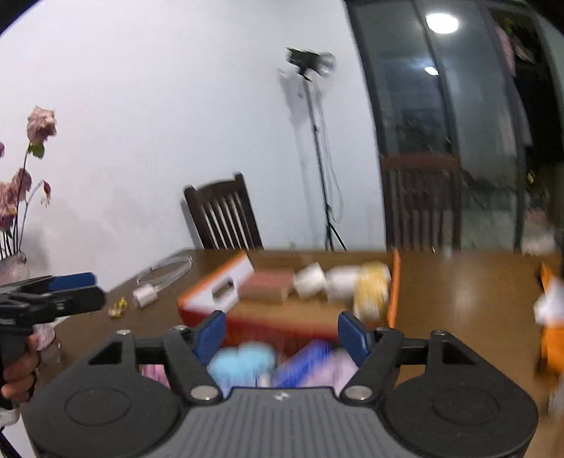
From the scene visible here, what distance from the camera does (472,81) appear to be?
1.200 m

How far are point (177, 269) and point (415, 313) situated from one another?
0.673 metres

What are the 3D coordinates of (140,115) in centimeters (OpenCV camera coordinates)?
(-52.4, -51.2, 75.7)

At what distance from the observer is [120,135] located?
699 mm

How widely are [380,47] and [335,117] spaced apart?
2.384ft

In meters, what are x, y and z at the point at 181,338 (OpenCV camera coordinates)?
(-0.037, 0.030, 0.086)

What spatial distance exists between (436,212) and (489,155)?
3.164 feet

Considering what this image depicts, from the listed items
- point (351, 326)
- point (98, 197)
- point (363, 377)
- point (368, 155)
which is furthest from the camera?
point (368, 155)

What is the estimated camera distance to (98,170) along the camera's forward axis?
0.647 metres

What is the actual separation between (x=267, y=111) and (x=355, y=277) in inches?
58.06

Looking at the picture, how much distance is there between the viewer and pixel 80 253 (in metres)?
0.612

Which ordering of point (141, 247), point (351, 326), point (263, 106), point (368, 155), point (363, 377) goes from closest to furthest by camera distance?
point (363, 377), point (351, 326), point (141, 247), point (263, 106), point (368, 155)

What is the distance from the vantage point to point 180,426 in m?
0.040

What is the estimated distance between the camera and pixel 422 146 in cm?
162.2

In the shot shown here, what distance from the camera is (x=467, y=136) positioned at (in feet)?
4.636

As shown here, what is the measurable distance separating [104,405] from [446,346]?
0.105 meters

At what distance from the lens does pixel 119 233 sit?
2.430 feet

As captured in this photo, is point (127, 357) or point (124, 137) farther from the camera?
point (124, 137)

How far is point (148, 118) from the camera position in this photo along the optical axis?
792mm

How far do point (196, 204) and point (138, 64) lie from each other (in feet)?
2.107

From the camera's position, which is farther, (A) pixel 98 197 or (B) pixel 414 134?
(B) pixel 414 134

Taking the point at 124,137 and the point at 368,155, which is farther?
the point at 368,155

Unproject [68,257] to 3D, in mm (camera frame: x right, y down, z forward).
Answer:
(-628, 9, 575)
